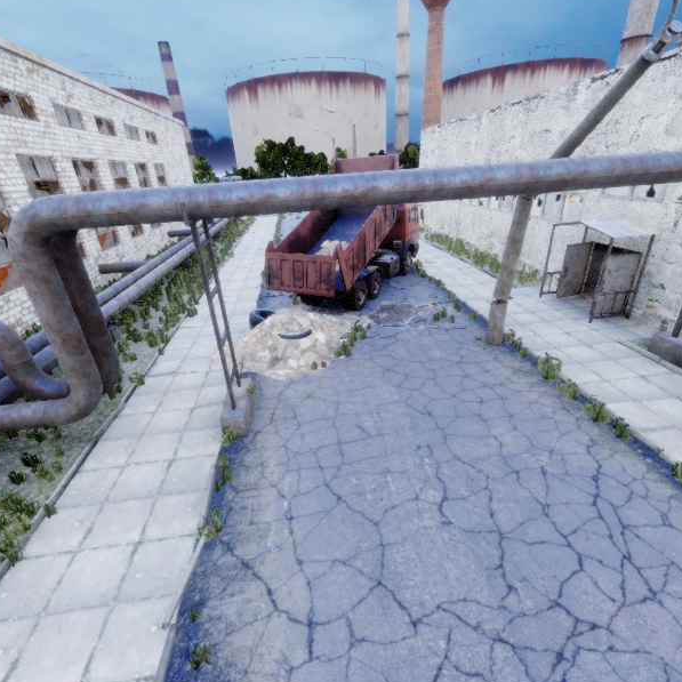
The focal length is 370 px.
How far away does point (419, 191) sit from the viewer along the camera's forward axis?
686 centimetres

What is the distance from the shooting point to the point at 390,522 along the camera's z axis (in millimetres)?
6227

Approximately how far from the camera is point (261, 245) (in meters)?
31.6

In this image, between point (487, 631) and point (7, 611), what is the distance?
6822mm

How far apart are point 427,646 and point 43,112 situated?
26.0 meters

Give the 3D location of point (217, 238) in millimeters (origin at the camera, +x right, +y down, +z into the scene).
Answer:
(-11827, -9813, 35150)

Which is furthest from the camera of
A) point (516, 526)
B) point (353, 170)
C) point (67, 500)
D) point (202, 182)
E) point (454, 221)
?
point (202, 182)

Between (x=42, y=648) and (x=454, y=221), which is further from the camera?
(x=454, y=221)

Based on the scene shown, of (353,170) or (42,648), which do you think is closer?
(42,648)

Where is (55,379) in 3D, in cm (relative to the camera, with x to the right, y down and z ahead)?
(-698, 95, 883)

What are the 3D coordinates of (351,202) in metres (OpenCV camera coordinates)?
(0.19, -2.55, 6.85)

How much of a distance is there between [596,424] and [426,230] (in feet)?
89.1

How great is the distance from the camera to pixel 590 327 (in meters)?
12.9

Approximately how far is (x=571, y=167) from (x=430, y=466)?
637 cm

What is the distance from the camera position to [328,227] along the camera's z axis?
17.6 m

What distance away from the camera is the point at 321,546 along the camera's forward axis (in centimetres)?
589

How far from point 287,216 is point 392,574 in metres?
50.3

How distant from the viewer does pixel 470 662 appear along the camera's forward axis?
4.40m

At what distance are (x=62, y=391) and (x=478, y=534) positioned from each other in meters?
9.54

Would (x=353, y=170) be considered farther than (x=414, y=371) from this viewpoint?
Yes

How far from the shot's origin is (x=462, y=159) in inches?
987

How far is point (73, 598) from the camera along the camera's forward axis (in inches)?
210

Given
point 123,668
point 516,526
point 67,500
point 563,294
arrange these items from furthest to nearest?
point 563,294 > point 67,500 > point 516,526 > point 123,668
